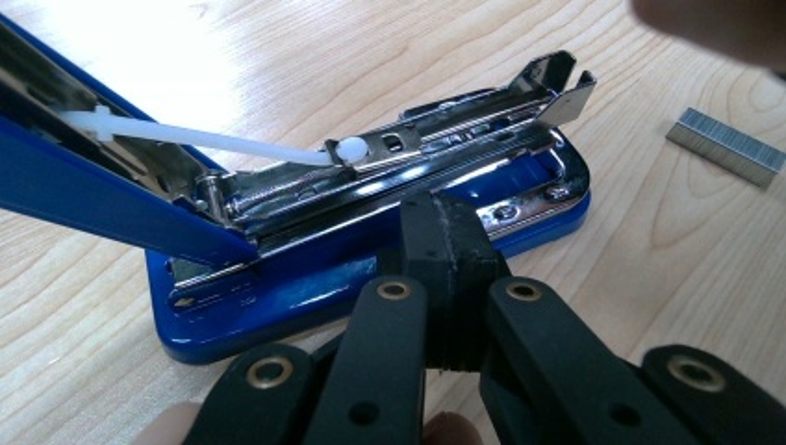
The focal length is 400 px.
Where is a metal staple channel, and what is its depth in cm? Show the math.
Position in the image: (740, 152)
Endpoints: (718, 163), (734, 130)
Span in the image = sqrt((734 - 718)^2 + (163 - 130)^2) = 37 px
Physical span: about 1.3 cm
Distance from the camera = focal length * physical span / span in the image = 400 * 1.3 / 37 = 14.1 cm
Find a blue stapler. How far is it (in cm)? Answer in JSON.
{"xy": [264, 240], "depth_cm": 10.3}
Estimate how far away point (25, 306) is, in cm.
11.1
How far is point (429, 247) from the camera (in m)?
0.079
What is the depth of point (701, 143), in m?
0.150
